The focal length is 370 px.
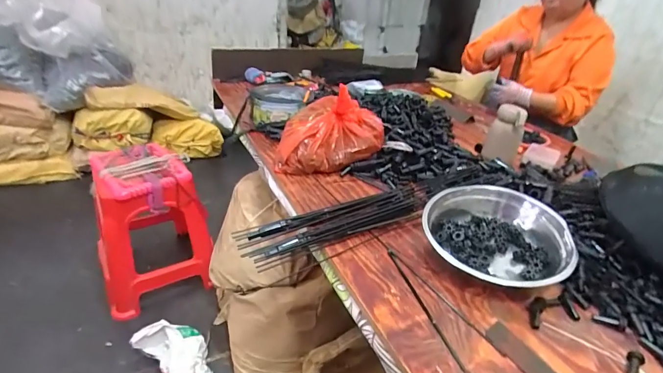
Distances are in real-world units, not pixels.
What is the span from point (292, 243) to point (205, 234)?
89.6 centimetres

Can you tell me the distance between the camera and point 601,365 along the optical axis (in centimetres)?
47.2

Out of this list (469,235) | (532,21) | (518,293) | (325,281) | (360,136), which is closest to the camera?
(518,293)

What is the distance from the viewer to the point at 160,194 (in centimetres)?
123.1

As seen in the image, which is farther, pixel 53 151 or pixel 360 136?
pixel 53 151

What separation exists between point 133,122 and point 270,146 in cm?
162.4

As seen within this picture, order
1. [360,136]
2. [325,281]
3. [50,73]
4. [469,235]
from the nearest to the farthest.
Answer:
1. [469,235]
2. [360,136]
3. [325,281]
4. [50,73]

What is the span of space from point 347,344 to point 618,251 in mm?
687

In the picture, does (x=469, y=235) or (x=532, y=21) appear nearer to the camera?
(x=469, y=235)

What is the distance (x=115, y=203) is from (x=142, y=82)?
1574 mm

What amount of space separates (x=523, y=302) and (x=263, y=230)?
0.418m

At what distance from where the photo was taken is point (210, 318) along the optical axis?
1465 mm

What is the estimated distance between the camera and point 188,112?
2.387 meters

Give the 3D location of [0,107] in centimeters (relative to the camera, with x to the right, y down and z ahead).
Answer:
(-166.7, -39.6, 187.1)

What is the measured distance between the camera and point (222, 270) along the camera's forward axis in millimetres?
1117

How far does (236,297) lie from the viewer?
1.135m

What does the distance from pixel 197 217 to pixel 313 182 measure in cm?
71.0

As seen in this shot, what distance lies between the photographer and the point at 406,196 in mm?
732

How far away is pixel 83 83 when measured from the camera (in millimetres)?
2022

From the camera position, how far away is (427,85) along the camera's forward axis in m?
1.820

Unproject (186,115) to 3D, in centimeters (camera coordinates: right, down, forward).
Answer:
(-92.3, -45.4, 237.1)

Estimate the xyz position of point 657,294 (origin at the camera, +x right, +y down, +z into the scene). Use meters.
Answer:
(0.493, 0.163, 0.561)

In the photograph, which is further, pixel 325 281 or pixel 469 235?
pixel 325 281
